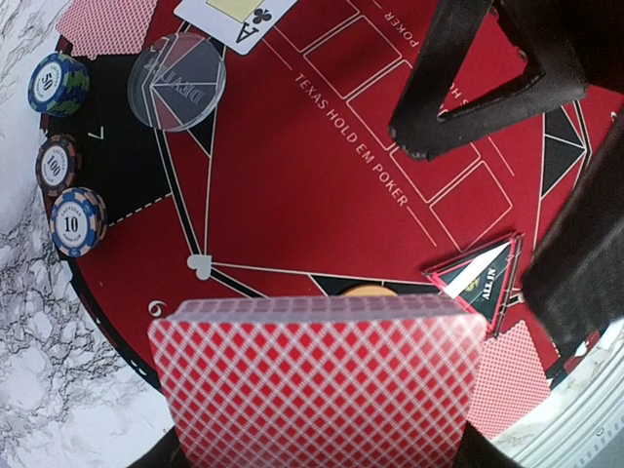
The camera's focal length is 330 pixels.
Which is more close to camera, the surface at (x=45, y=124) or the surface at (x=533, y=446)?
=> I'd say the surface at (x=45, y=124).
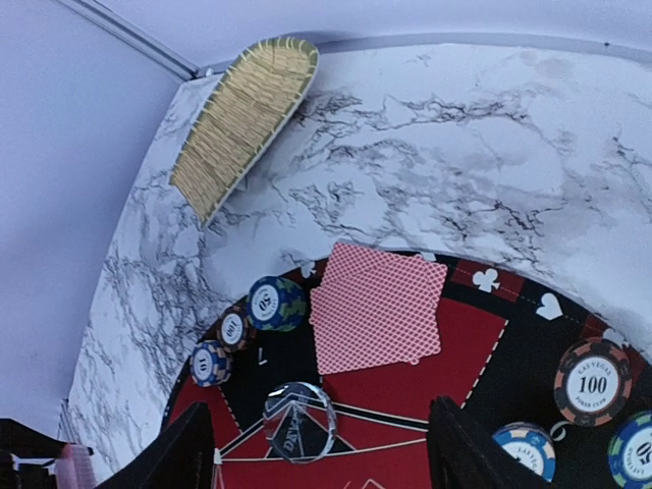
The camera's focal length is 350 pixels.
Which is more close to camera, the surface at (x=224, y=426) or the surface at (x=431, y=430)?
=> I'd say the surface at (x=431, y=430).
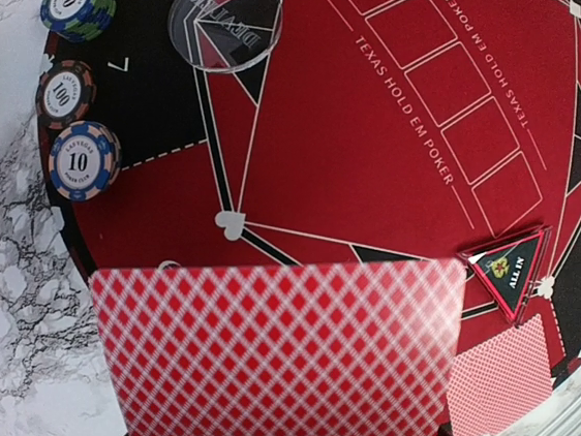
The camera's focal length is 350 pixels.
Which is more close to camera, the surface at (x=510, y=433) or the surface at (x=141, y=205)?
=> I'd say the surface at (x=141, y=205).
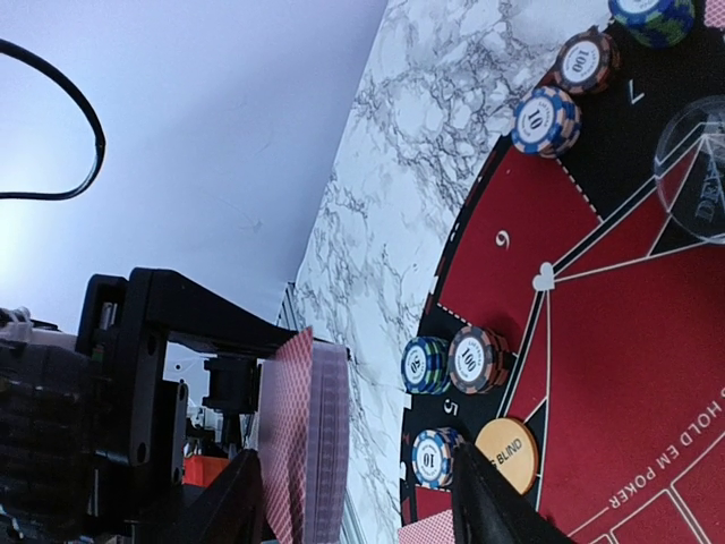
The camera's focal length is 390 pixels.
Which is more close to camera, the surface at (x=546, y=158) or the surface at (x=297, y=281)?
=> I'd say the surface at (x=546, y=158).
